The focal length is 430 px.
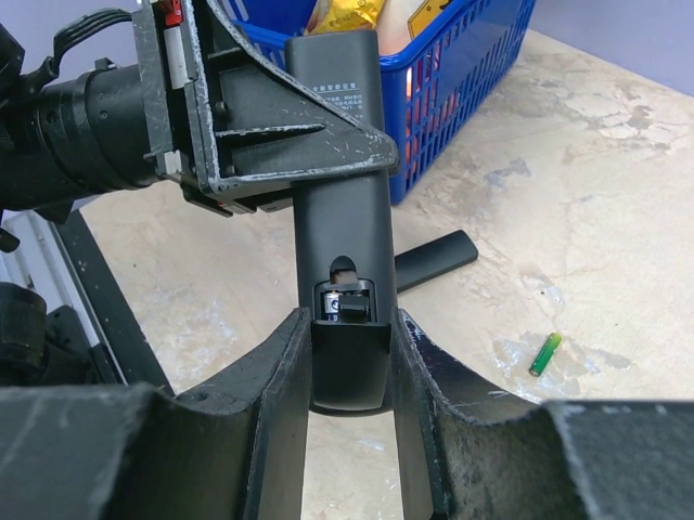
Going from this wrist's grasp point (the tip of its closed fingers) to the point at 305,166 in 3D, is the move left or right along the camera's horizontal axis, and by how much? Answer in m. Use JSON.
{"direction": "left", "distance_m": 0.021}

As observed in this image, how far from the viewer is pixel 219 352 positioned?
1.393 feet

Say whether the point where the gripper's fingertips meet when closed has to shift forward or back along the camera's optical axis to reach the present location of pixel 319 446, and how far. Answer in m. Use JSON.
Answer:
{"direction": "back", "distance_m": 0.101}

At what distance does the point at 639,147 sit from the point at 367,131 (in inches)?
18.16

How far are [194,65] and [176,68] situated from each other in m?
0.011

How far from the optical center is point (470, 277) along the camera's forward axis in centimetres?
43.5

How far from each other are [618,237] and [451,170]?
0.196 m

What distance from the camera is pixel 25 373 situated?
323mm

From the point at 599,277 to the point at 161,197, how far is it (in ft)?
1.719

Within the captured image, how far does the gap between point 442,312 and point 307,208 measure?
0.255 meters

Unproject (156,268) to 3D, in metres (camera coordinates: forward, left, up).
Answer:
(0.493, 0.231, -0.002)

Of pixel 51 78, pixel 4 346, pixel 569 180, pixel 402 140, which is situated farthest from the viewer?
pixel 569 180

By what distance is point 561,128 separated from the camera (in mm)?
535

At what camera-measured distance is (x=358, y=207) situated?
7.71 inches

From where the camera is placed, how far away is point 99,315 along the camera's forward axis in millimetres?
469

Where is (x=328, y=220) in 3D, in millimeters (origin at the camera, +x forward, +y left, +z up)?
(196, 13, 21)

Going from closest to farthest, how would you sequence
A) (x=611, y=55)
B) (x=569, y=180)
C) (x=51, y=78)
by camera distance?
(x=51, y=78)
(x=569, y=180)
(x=611, y=55)

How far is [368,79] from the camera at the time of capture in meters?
0.201

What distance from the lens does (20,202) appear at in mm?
219

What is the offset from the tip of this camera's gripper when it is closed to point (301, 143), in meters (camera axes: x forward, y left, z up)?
(0.044, 0.023, 0.074)

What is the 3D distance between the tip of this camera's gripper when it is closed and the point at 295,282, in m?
0.316

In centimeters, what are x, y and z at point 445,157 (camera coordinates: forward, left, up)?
(53.1, -11.1, 13.6)

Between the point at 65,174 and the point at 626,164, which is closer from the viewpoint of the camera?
the point at 65,174

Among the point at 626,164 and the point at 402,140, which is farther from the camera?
the point at 626,164

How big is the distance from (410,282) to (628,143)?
0.328 m

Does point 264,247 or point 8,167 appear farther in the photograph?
point 264,247

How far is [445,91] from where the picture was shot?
42.5 cm
